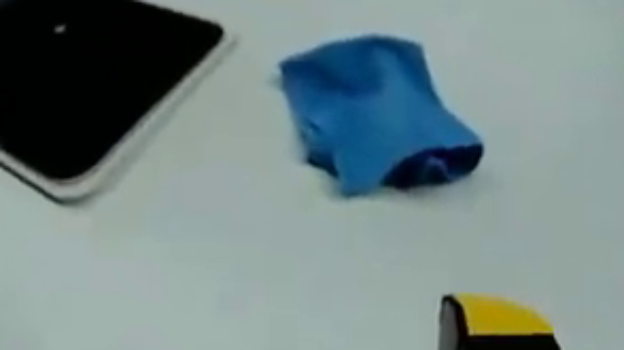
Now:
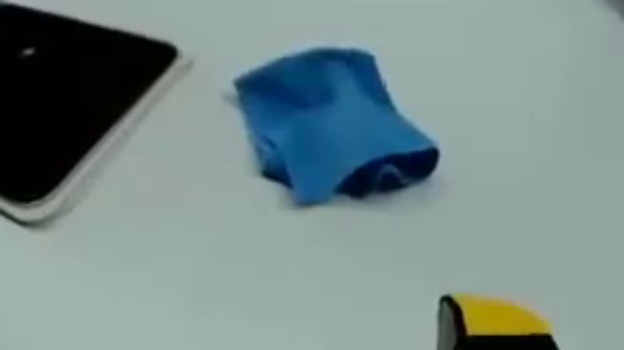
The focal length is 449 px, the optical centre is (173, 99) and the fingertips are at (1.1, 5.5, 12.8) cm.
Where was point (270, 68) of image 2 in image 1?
[317, 53]
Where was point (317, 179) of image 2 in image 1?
[362, 168]
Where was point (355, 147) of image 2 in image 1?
[401, 138]
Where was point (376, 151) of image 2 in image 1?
[422, 143]
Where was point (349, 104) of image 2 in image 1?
[396, 93]
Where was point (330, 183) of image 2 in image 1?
[376, 173]
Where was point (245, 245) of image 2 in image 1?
[285, 232]
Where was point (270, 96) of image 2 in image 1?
[316, 81]
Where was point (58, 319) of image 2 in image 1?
[89, 301]
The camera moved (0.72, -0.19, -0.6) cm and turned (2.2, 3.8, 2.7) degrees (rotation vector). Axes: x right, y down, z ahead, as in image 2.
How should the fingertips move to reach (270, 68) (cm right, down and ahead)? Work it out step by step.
Same point in image 1: (317, 53)
Lens distortion: too large to triangulate
Depth by eye ≈ 25.9 cm
Right of the camera = (x − centre x) × depth / focal length = (270 − 173) × 25.9 / 449 = 5.6 cm
Down from the camera = (y − centre y) × depth / focal length = (68 − 99) × 25.9 / 449 = -1.8 cm
Offset = (right, down, depth) − fingertips = (5.6, -1.8, 25.9) − (1.1, 5.5, 12.8) = (4.5, -7.3, 13.1) cm
Is that point where the fingertips would close? no
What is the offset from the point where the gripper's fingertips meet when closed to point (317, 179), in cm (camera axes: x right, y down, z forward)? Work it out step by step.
Same point in image 1: (362, 168)
Lens distortion: too large to triangulate
Depth by eye ≈ 20.5 cm
Right of the camera ≈ 6.9 cm
Down from the camera ≈ 3.8 cm
Offset = (right, down, depth) − fingertips = (6.9, 3.8, 20.5) − (1.1, 5.5, 12.8) = (5.8, -1.7, 7.7) cm
Is that point where the fingertips would close? no
